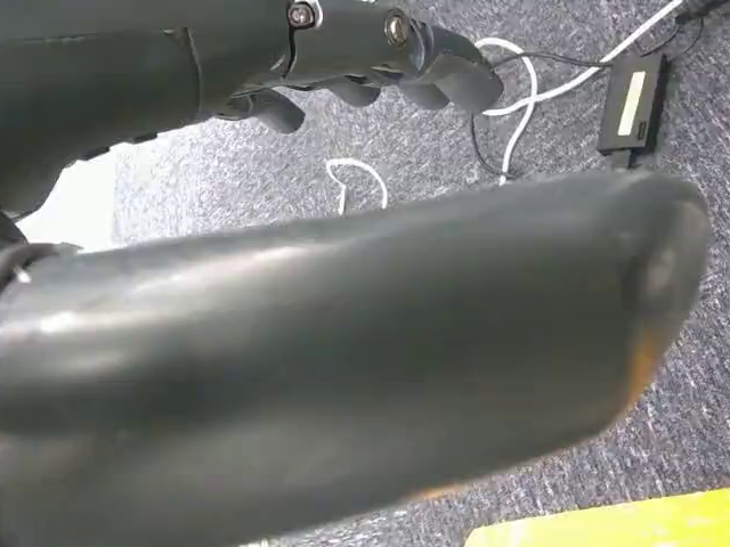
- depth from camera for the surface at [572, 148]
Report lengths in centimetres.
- 51.3 centimetres
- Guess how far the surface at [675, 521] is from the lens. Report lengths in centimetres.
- 38.8 centimetres
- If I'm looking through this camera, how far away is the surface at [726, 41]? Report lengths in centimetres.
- 43.8 centimetres
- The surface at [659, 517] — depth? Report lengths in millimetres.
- 396 millimetres
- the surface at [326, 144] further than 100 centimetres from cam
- Nope
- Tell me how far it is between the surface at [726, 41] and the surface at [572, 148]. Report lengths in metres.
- 0.148 metres
